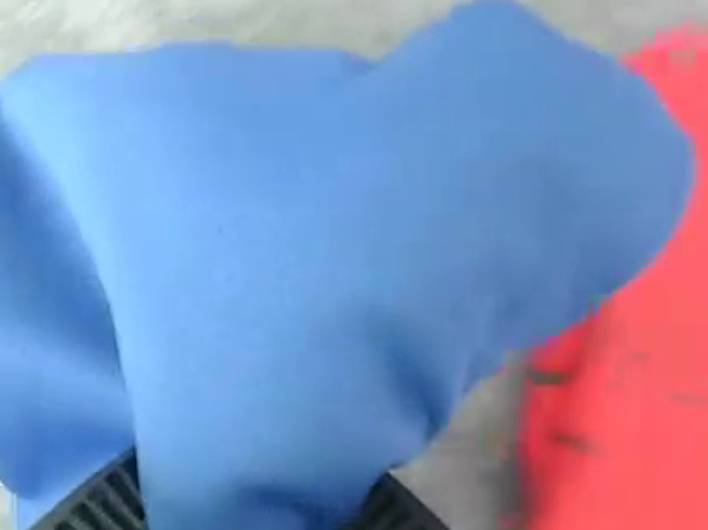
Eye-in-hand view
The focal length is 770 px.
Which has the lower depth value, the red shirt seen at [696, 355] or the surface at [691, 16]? the red shirt seen at [696, 355]
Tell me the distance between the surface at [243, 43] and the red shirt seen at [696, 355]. approx. 16.1 centimeters
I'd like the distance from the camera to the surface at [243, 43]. approx. 24.3 centimeters
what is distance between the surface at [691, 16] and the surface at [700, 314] approx. 9.6 centimeters
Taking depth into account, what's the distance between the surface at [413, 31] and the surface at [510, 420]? approx. 12.3 centimeters
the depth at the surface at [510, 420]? approx. 23.5 centimeters
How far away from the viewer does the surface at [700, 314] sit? approx. 21.9 centimeters
